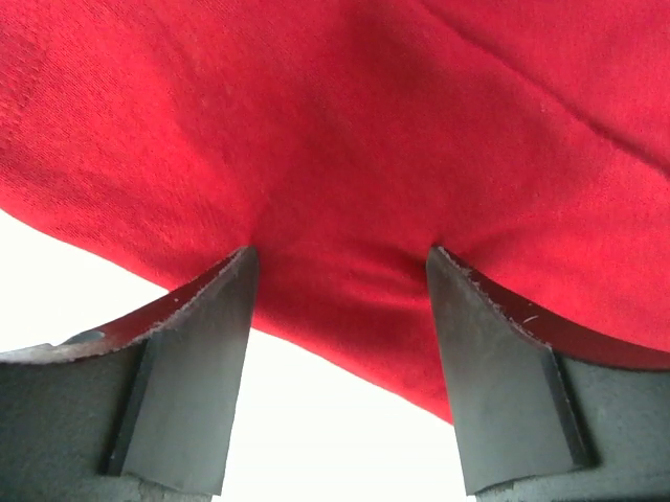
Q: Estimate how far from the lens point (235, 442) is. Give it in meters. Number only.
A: 0.190
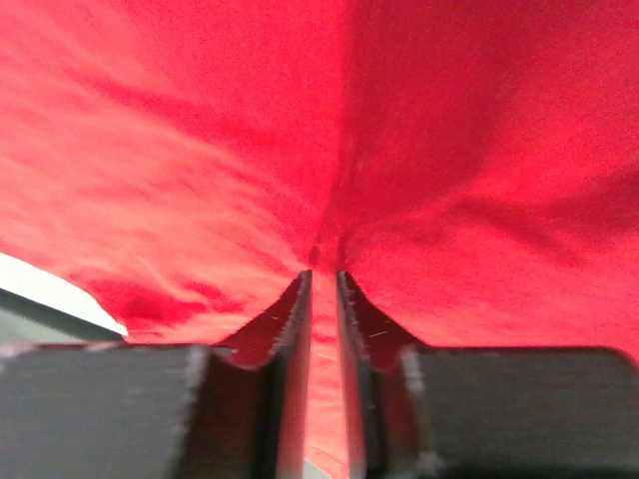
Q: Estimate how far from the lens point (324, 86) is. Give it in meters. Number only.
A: 0.111
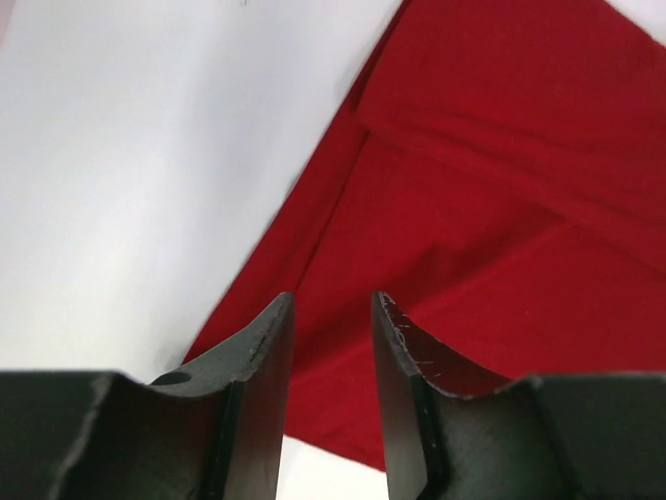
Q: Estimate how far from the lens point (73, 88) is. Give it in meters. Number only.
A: 0.228
